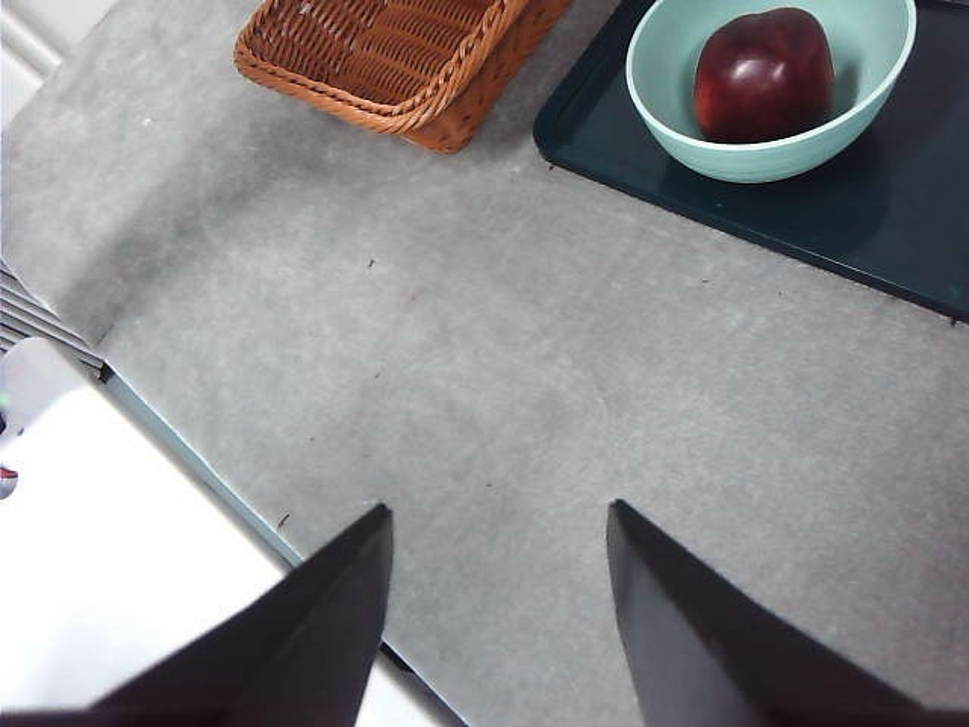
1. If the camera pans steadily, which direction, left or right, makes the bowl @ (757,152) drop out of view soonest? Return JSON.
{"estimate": "left"}
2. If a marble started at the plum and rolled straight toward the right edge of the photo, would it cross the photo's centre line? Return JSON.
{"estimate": "no"}
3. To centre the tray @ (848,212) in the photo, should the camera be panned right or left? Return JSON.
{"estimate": "right"}
